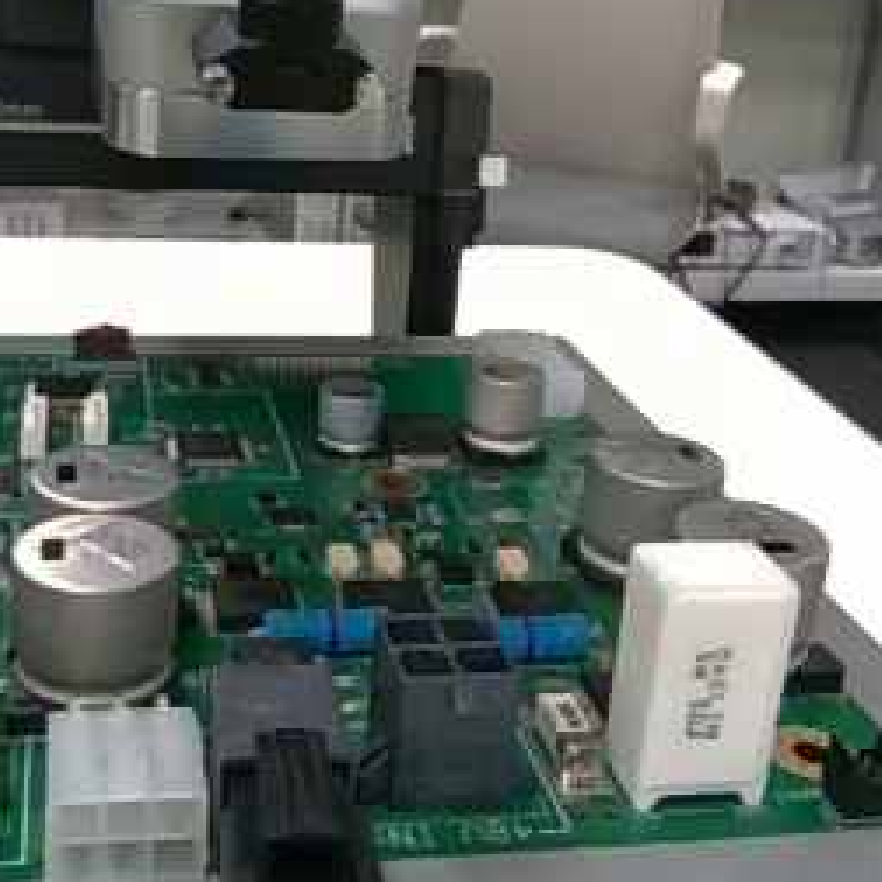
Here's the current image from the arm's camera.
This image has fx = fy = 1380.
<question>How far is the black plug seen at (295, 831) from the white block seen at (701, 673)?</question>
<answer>4.5 centimeters.</answer>
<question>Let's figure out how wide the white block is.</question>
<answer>1.7 centimeters.</answer>
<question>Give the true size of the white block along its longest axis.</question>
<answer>2.6 centimeters.</answer>
